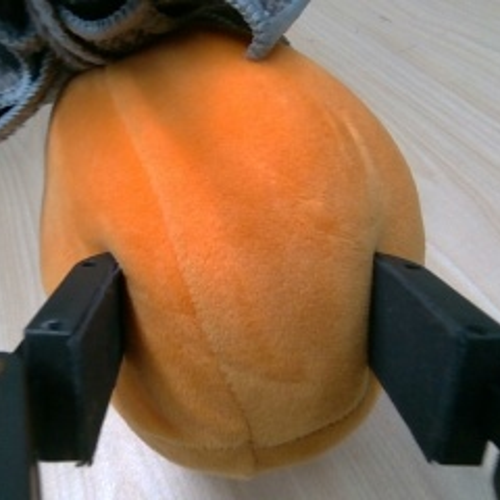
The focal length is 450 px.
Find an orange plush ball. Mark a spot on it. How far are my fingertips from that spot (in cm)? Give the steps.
Where the fingertips would meet: at (235, 276), depth ~ 11.2 cm
Orange plush ball: at (228, 178), depth ~ 8.5 cm
Forward = object depth - fingertip depth = 8.5 - 11.2 = -2.7 cm
Right of the fingertips ~ -0.4 cm
Down from the fingertips ~ -2.0 cm
Distance = sqrt(forward**2 + right**2 + down**2) = sqrt((-2.7)**2 + (-0.4)**2 + (-2.0)**2) = 3.4 cm
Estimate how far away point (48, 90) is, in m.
0.127
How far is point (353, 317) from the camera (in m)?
0.088
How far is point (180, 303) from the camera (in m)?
0.082
